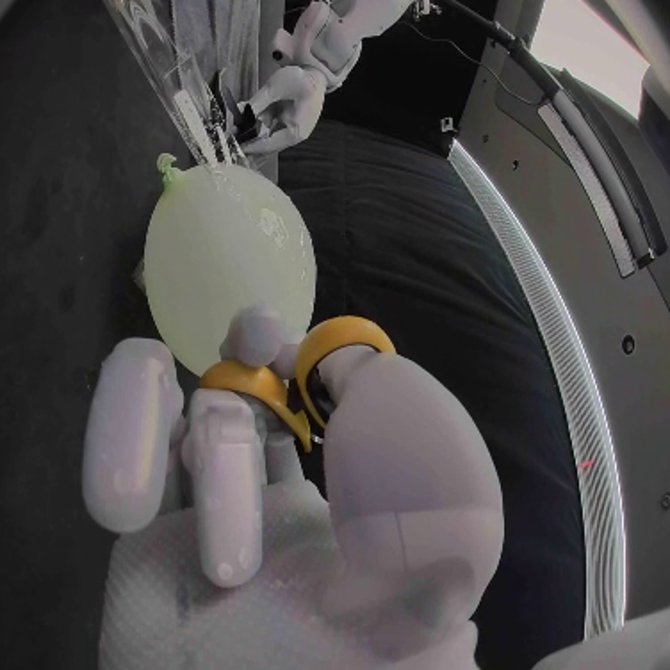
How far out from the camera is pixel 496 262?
5.085 ft

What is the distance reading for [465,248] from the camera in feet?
4.91

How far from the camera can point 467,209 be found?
73.23 inches

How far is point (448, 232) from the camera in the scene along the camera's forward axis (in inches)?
60.04

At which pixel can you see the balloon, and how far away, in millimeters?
(227, 259), 150 millimeters

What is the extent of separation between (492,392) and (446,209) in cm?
123.6

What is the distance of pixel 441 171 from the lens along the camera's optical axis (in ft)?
7.06

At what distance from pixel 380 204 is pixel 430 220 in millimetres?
371

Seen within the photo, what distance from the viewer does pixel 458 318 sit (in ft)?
3.72

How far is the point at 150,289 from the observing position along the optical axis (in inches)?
5.94

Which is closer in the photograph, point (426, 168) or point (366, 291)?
point (366, 291)

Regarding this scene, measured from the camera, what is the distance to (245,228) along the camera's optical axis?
0.15 meters

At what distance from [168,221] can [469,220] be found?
7.026ft

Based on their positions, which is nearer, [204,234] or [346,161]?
[204,234]

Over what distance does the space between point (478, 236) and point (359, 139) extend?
1253mm

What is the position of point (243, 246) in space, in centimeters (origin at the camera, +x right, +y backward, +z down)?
(-6.1, -15.3, -4.9)

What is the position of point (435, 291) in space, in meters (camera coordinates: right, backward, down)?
(0.512, -1.174, -0.183)

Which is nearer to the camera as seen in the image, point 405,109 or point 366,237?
point 366,237
